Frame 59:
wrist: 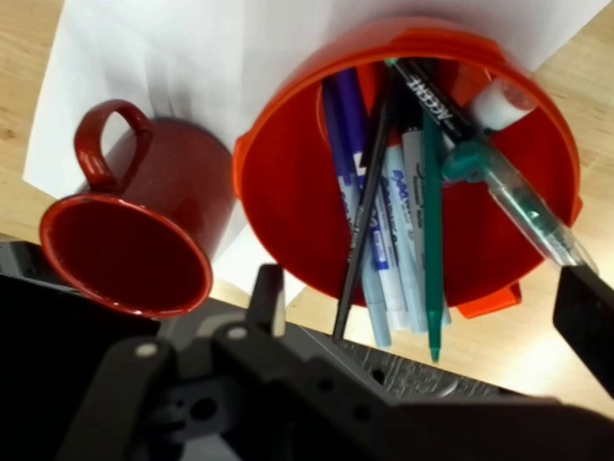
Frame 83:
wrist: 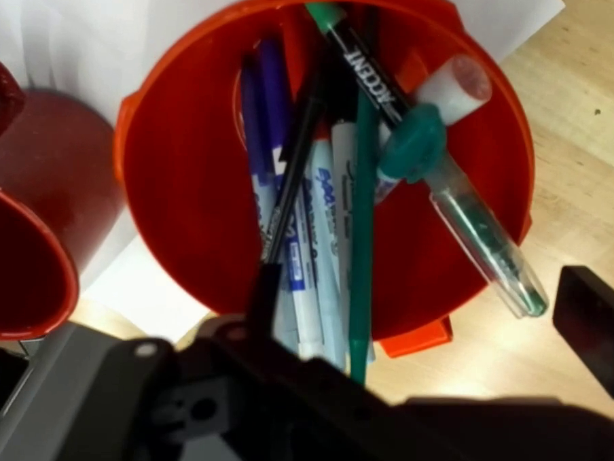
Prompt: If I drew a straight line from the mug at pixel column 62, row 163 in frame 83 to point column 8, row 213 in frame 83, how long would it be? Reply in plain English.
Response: A straight line from the mug at pixel column 62, row 163 in frame 83 to point column 8, row 213 in frame 83 would be 2.8 inches long.

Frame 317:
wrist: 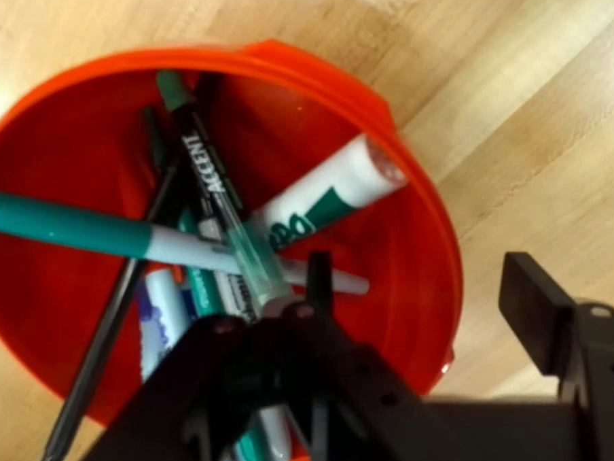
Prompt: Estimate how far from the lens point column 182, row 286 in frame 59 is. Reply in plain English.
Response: The z-distance from the camera to point column 182, row 286 in frame 59 is 11.4 inches.

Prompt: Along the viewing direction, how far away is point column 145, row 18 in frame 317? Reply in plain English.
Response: Point column 145, row 18 in frame 317 lies at roughly 7.4 inches from the camera.

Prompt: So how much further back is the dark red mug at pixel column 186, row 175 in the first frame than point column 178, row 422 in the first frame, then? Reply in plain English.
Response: Compared with point column 178, row 422 in the first frame, the dark red mug at pixel column 186, row 175 in the first frame is farther from the lens by 6.2 inches.

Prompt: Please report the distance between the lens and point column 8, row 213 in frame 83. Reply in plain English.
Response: Measured from the camera, point column 8, row 213 in frame 83 is 10.3 inches away.

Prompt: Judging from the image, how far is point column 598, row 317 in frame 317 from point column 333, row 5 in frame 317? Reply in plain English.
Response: The estimated distance from point column 333, row 5 in frame 317 to point column 598, row 317 in frame 317 is 5.1 inches.

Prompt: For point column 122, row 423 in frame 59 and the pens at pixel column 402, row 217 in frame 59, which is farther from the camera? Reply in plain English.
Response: Of the two, point column 122, row 423 in frame 59 and the pens at pixel column 402, row 217 in frame 59, the farther is the pens at pixel column 402, row 217 in frame 59.

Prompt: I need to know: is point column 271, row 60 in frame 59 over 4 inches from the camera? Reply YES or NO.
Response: YES

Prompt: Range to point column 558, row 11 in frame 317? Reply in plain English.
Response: The estimated depth of point column 558, row 11 in frame 317 from the camera is 6.5 inches.

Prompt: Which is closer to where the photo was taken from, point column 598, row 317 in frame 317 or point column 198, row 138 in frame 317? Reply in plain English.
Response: In the comparison between point column 598, row 317 in frame 317 and point column 198, row 138 in frame 317, the closer to the camera is point column 598, row 317 in frame 317.

